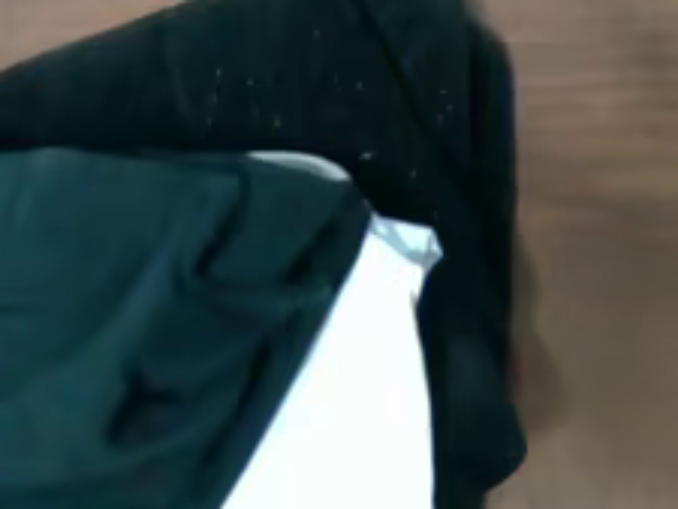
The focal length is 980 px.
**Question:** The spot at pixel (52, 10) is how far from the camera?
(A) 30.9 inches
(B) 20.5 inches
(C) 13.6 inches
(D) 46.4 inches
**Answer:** B

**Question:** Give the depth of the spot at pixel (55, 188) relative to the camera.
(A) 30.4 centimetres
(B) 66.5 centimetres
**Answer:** A

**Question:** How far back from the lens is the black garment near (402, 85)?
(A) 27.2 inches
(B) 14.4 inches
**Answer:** B

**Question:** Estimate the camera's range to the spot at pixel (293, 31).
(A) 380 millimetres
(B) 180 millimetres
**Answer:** A

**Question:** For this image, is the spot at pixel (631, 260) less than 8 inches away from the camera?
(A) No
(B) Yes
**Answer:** A

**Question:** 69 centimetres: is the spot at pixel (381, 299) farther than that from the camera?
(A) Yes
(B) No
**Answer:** B

